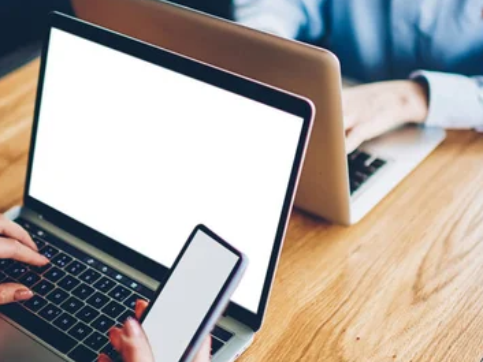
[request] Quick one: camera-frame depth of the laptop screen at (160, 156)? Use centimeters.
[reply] 80.3 centimetres
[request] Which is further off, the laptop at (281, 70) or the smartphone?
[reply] the laptop
